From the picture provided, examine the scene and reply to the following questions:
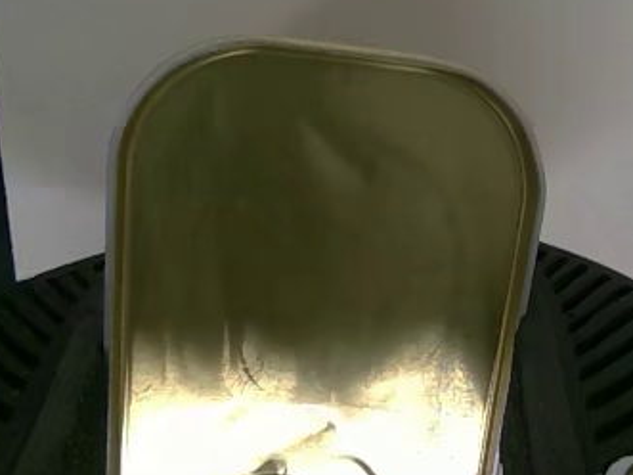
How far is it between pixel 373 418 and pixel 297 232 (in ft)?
0.090

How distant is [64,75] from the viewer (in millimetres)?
155

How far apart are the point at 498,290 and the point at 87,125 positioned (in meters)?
0.096

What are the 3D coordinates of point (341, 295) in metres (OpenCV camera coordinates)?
(0.003, 0.008, 0.100)

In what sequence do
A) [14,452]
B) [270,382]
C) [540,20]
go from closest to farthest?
[14,452] < [270,382] < [540,20]

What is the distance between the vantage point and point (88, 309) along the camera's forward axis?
104 mm

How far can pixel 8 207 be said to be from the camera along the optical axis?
0.532 ft

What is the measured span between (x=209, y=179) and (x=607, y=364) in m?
0.054

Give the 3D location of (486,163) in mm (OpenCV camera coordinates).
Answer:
(22, -10, 97)

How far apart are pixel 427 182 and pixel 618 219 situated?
0.080m

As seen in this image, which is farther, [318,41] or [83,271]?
[318,41]

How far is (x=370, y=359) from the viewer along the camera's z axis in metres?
0.101

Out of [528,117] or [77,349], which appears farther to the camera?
[528,117]

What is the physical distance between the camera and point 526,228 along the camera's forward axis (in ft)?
0.324

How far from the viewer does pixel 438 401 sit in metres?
0.102

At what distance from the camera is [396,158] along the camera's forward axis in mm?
97

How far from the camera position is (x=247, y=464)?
4.02 inches

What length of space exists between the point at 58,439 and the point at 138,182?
0.032 m

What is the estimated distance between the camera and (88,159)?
0.159 metres

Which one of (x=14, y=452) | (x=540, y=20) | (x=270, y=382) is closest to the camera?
(x=14, y=452)

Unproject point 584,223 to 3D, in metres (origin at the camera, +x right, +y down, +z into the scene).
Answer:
(0.058, -0.003, 0.159)

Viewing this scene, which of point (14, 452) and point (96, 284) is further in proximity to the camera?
point (96, 284)

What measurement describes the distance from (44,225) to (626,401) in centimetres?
12.5
